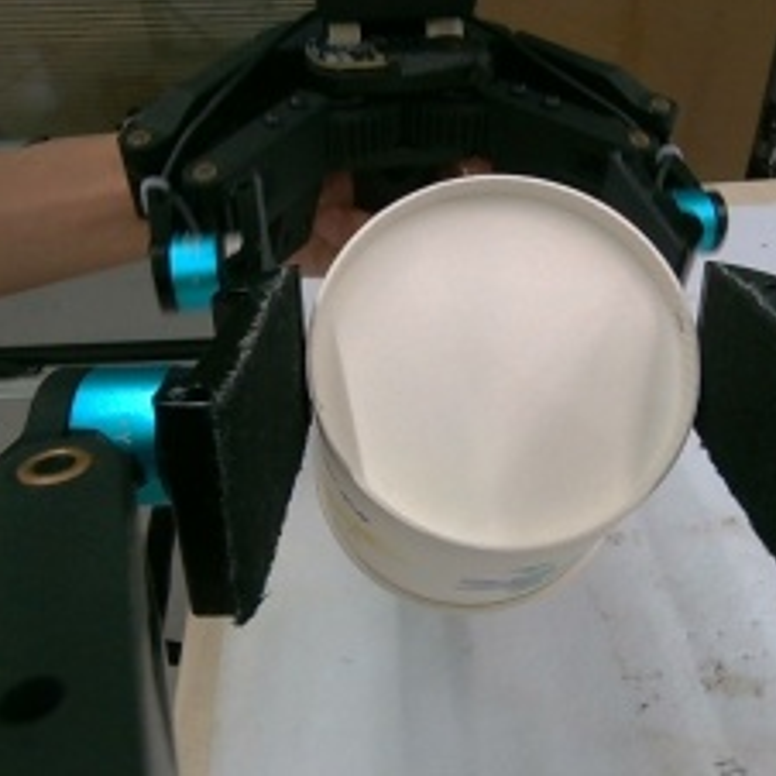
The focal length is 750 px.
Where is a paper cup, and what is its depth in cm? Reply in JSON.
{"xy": [506, 372], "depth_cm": 10.6}
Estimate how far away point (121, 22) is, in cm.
179.4
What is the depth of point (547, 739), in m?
0.241
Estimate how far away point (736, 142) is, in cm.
198.6
